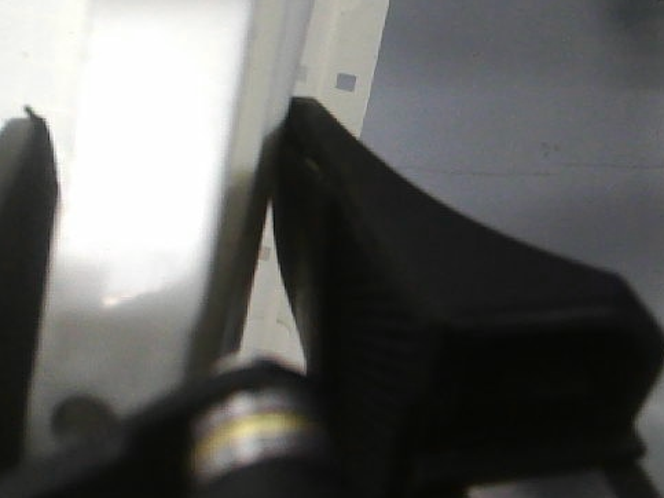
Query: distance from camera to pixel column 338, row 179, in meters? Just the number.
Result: 0.095
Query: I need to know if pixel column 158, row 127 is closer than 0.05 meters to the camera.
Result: no
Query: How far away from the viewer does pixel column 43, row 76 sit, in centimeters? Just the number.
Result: 30.0
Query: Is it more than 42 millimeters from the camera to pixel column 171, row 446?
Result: yes
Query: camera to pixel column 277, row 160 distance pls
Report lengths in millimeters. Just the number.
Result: 118
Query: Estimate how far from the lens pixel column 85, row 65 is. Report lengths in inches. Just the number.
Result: 3.8
